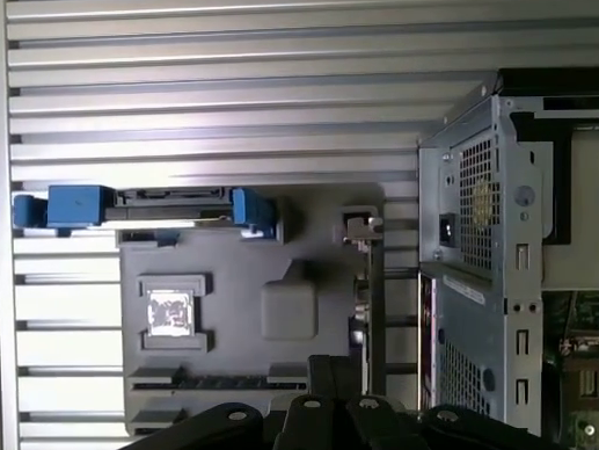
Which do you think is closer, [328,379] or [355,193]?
[328,379]

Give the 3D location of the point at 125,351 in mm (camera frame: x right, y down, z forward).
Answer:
(-144, 105, 376)

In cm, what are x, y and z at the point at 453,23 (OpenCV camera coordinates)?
(12.4, -16.2, 36.8)

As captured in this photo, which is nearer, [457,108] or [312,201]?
[457,108]

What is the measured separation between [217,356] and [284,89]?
225 mm

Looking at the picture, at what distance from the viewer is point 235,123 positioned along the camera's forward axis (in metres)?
0.378

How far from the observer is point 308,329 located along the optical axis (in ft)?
0.764

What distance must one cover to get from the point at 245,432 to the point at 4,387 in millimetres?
387

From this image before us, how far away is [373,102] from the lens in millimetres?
373

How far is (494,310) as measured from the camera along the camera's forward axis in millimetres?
213

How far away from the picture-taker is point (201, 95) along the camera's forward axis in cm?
37.9

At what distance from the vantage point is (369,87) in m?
0.373

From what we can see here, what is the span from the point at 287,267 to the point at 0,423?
0.946ft

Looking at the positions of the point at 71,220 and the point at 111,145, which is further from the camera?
the point at 111,145

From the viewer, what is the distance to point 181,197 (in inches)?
8.87

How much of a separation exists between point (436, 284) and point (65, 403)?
322mm

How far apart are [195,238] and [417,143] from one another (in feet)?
0.637

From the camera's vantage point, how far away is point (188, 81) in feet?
1.244

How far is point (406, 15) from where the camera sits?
37.0cm

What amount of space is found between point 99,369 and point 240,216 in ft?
0.840

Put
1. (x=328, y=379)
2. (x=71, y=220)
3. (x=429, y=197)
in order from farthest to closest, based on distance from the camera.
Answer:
(x=429, y=197) → (x=71, y=220) → (x=328, y=379)

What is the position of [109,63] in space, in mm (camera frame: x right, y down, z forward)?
(-159, -135, 382)

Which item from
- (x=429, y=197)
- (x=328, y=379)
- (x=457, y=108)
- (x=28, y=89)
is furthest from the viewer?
(x=28, y=89)
